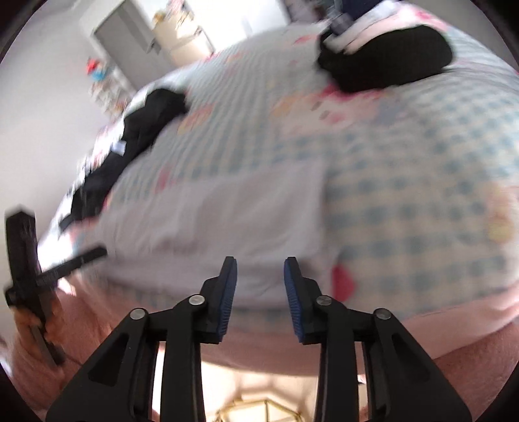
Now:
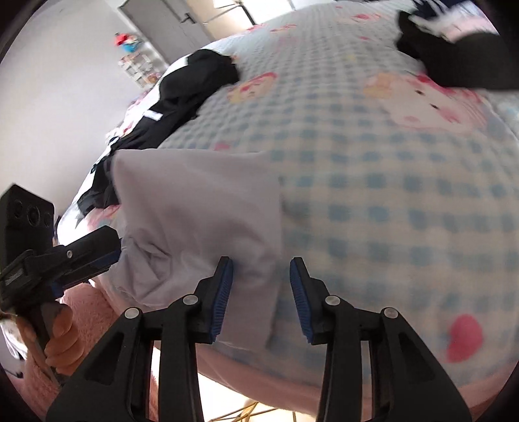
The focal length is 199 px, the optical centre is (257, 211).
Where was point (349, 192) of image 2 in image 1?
[234, 189]
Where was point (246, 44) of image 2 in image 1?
[198, 77]
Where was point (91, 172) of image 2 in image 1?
[68, 195]
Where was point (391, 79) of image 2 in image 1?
[296, 98]
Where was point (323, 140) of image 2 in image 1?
[226, 157]
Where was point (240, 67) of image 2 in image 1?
[190, 99]
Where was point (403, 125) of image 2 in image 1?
[288, 134]
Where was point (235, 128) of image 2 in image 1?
[176, 155]
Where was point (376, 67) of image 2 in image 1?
[288, 90]
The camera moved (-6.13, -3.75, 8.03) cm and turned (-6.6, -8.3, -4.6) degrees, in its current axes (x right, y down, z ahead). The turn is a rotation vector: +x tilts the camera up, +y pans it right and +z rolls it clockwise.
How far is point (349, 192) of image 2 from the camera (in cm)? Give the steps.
Match in image 1: (234, 189)
Lens distortion: too large to triangulate
Depth by eye ≈ 14.2 cm
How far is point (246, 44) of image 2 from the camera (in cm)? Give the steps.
Match in image 1: (198, 77)
Lens distortion: too large to triangulate
Depth by eye ≈ 60.6 cm
